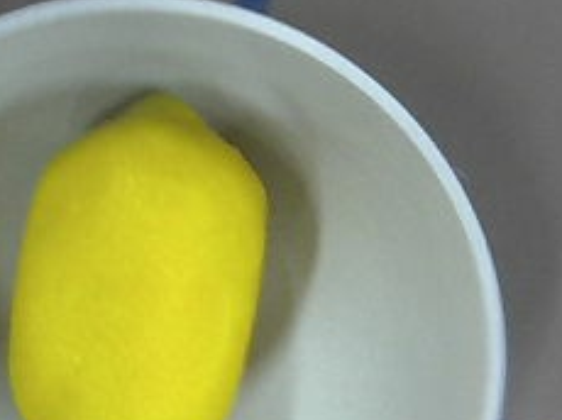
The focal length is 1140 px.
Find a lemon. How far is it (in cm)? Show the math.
Position in the image: (140, 255)
Opposite edges: (15, 279), (252, 319)
Size in the image = √((252 − 15)² + (319 − 279)²) = 240 px
Physical size ≈ 5.4 cm
Distance = focal length × physical size / size in the image = 1140 × 5.4 / 240 = 25.6 cm
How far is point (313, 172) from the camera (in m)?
0.271
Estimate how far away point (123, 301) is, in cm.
24.9
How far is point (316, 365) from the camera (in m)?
0.285
